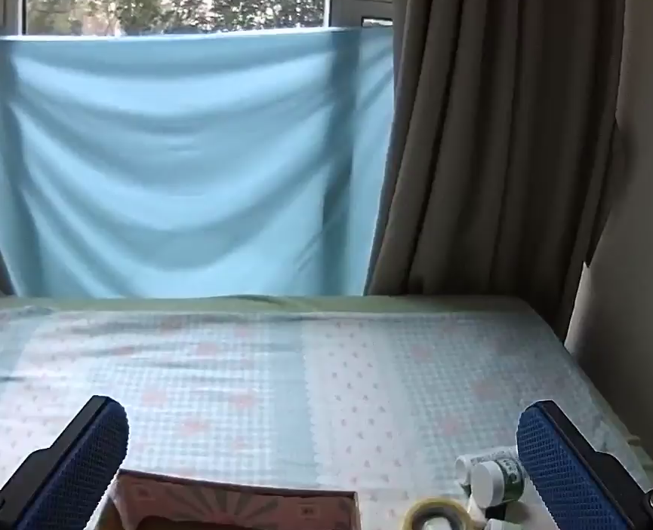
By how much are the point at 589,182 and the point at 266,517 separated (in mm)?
1008

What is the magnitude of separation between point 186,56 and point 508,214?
0.90 m

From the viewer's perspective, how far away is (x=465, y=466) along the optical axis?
631 mm

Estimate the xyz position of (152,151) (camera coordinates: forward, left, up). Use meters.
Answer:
(1.131, 0.452, 0.298)

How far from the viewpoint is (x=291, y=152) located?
117.5 centimetres

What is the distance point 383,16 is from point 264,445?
1.01 meters

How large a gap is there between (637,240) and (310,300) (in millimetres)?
789

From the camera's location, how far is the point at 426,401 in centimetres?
80.5

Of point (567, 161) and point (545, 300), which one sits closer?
point (567, 161)

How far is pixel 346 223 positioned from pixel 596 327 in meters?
0.74

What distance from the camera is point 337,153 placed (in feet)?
3.90

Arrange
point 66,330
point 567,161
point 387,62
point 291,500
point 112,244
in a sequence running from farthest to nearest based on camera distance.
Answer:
point 112,244 → point 387,62 → point 567,161 → point 66,330 → point 291,500

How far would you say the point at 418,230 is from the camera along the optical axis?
1.10 m

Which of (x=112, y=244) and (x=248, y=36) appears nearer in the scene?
(x=248, y=36)

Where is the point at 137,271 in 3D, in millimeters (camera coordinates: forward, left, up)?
(1268, 545, -18)

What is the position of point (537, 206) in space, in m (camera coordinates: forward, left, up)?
(1.094, -0.538, 0.151)

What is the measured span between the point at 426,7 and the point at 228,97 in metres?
0.53

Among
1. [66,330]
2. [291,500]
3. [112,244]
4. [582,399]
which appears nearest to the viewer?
[291,500]

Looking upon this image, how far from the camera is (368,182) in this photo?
1.21 meters

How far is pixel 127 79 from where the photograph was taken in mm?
1047

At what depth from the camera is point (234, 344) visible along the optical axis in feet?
3.06

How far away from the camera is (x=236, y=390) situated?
81.7 centimetres

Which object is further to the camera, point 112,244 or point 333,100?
point 112,244
